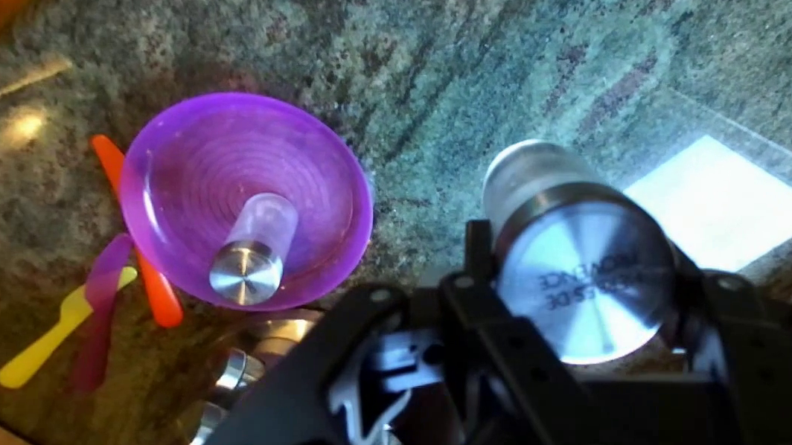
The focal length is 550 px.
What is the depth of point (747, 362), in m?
0.09
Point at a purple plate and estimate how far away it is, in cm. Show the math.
Position in the image: (229, 146)
Edges: (121, 181), (371, 222)
Size in pixels = sqrt((371 - 121)^2 + (222 - 181)^2) = 253 px
Physical size: about 18.5 cm
Depth = focal length * physical size / size in pixels = 550 * 18.5 / 253 = 40.2 cm
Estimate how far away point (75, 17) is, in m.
0.37
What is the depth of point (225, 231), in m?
0.44
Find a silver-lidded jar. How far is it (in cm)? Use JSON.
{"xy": [583, 247], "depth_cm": 13.5}
